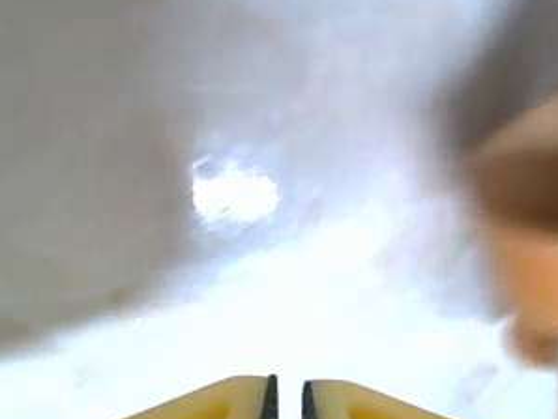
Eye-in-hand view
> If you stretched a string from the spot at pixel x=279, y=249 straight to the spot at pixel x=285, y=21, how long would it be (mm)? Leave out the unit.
35
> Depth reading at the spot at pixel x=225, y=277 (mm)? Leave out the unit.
106
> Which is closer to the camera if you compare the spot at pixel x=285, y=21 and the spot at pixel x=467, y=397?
spot at pixel x=285, y=21
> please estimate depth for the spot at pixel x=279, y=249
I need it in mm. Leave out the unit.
108
